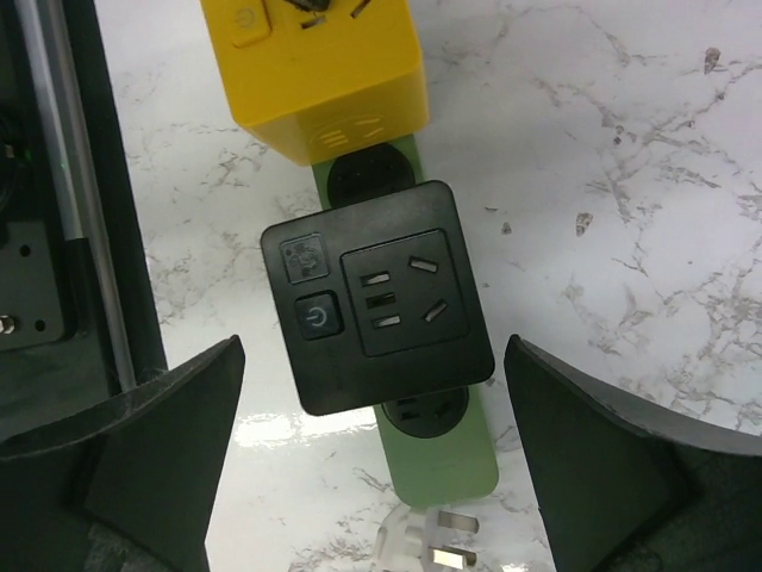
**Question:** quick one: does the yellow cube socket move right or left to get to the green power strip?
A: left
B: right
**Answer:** B

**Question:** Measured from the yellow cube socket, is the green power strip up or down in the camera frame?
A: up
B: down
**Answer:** B

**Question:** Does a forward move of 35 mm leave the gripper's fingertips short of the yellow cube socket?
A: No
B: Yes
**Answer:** B

